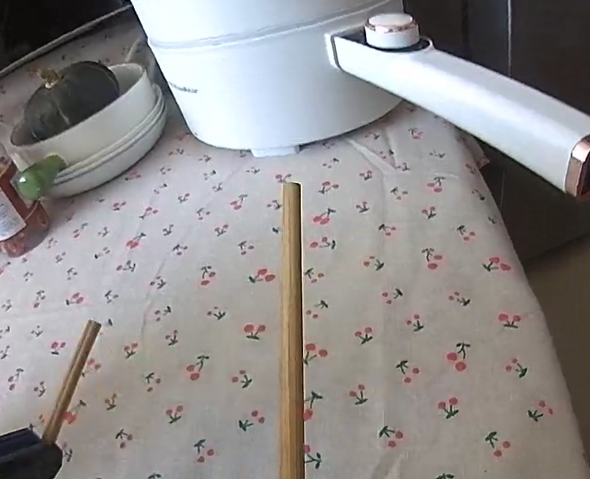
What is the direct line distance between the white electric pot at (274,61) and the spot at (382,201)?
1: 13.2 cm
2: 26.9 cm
1
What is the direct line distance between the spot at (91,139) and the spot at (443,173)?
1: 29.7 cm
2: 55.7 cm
1
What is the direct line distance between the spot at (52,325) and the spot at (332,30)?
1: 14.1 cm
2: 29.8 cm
2
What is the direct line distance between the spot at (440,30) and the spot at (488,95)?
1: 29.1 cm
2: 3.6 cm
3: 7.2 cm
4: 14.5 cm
1
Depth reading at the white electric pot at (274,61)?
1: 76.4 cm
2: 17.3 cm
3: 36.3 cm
3
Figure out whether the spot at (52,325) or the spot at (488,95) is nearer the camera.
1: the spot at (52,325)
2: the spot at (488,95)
2
